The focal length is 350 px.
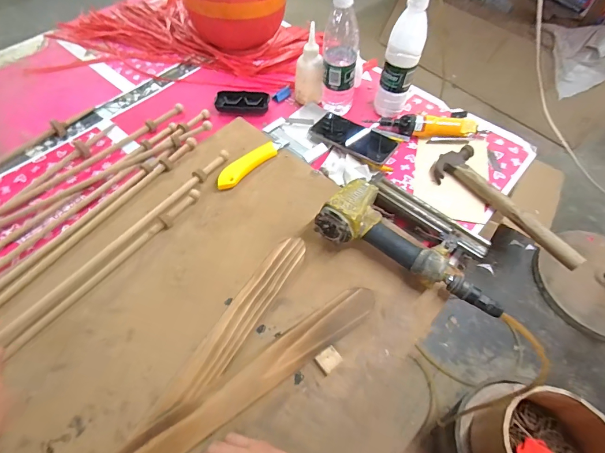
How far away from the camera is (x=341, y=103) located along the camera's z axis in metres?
0.698

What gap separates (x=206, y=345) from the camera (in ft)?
1.482

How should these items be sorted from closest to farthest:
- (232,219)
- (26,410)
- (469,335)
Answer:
(26,410)
(232,219)
(469,335)

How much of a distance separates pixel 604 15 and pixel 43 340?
201.6 centimetres

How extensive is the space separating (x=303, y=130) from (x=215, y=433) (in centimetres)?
53.4

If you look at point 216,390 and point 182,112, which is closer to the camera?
point 216,390

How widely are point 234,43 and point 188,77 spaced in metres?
0.129

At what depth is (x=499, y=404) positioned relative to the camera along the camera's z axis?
2.156 feet

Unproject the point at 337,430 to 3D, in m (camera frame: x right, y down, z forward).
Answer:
(0.041, 0.241, 0.409)

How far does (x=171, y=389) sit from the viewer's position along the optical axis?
42.5 cm

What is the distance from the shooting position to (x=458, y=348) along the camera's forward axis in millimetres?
1058

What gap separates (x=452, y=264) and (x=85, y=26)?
1.004 m

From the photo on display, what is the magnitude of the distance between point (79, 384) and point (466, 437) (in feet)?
2.451

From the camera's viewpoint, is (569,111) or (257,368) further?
(569,111)

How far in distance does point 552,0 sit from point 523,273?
1.144m

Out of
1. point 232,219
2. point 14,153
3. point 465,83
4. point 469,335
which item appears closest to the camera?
point 232,219

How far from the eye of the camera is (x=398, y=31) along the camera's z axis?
1.896 feet

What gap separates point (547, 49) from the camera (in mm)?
1420

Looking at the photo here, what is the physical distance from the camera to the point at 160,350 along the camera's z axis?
0.457 m

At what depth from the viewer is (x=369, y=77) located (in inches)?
30.21

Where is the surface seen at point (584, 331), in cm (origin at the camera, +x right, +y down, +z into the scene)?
(86.3, 32.3, 106.2)

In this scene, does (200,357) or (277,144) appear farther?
(277,144)

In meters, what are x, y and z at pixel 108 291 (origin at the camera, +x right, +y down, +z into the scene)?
(-0.277, 0.093, 0.495)
